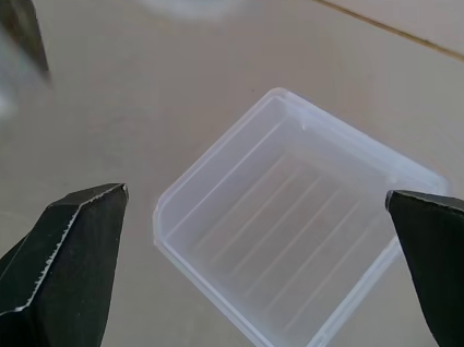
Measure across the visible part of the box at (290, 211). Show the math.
True span: about 11.4 cm
Endpoints: (218, 307), (353, 129)
Span in the image = sqrt((353 - 218)^2 + (307 - 129)^2) = 223 px
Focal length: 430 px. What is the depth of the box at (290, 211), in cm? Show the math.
Distance from the camera = focal length * true span / span in the image = 430 * 11.4 / 223 = 22.0 cm
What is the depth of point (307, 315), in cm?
20.9
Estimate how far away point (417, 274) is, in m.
0.091
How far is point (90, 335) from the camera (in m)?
0.077
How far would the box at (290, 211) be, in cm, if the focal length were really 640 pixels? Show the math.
Distance from the camera = focal length * true span / span in the image = 640 * 11.4 / 223 = 32.7 cm
